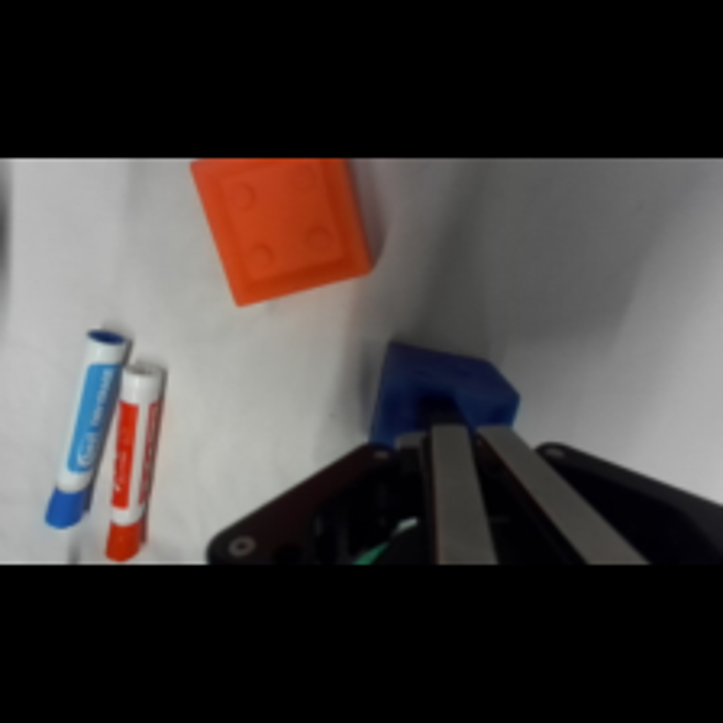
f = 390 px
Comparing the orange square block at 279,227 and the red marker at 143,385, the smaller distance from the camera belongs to the orange square block.
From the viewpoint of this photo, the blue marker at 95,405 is 201 mm away.
